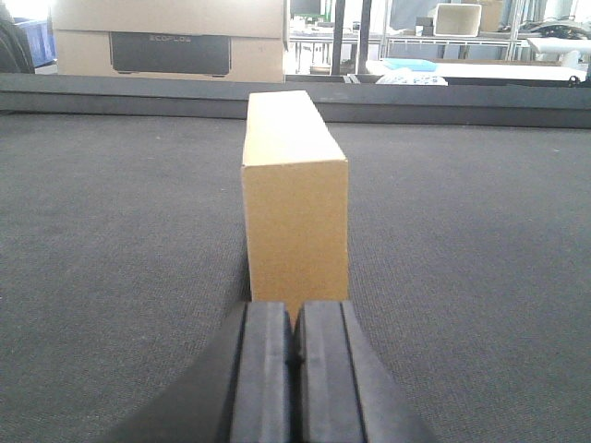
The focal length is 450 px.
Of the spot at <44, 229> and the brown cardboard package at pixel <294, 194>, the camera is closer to the brown cardboard package at pixel <294, 194>.
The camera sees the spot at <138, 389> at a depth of 29.1 cm.
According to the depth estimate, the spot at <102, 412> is 27.5 cm from the camera.
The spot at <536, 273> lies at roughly 42.1 cm from the camera.
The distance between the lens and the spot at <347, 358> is 9.1 cm.
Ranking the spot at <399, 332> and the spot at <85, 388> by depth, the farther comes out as the spot at <399, 332>.
